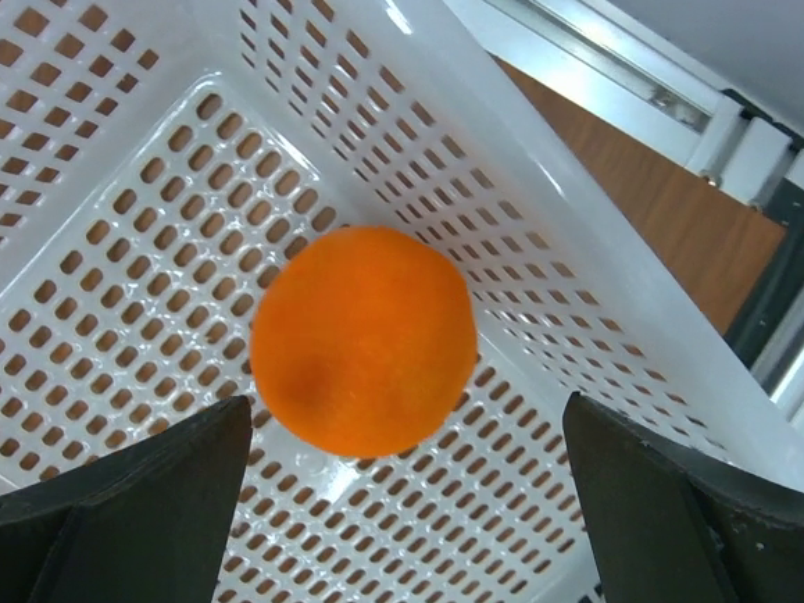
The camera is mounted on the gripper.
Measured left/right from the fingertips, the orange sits 0.5 inches left.
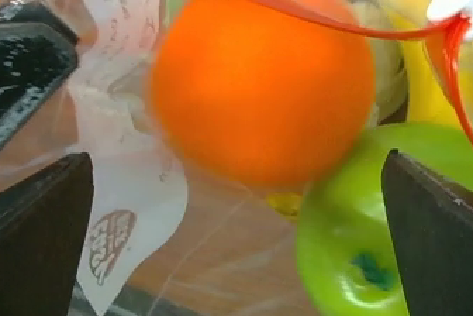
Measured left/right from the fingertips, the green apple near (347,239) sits 1.5 inches right.
